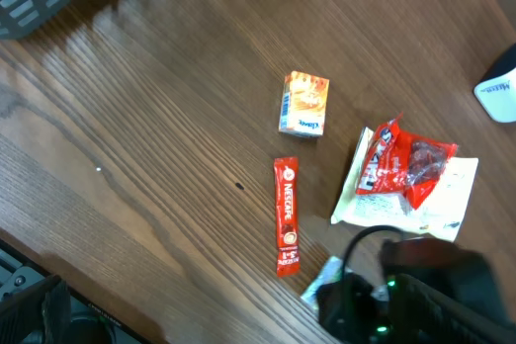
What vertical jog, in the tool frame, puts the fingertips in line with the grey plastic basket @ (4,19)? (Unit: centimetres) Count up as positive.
7.5
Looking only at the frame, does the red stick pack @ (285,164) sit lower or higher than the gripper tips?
Higher.
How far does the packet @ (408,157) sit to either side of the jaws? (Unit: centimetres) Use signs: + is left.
-22.2
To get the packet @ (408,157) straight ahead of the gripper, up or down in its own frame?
down
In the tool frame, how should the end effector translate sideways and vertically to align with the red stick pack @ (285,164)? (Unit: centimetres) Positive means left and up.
[-7.1, -9.3]
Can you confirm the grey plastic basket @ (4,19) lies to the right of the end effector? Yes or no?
No.
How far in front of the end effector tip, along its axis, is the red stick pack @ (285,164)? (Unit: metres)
0.309
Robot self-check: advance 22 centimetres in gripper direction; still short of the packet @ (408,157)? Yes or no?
Yes.
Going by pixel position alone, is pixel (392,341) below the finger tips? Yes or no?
Yes.
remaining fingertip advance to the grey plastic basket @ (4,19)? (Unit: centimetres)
22.9
